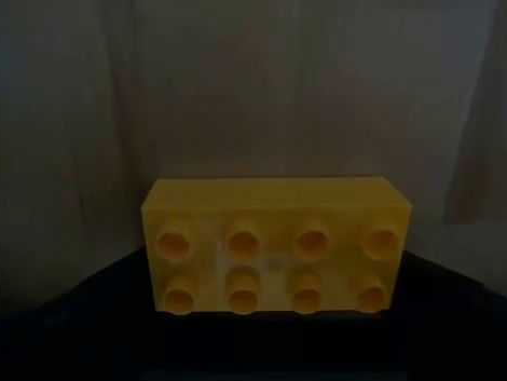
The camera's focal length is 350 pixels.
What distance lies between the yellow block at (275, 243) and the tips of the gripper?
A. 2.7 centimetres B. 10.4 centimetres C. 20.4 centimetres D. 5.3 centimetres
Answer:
A.
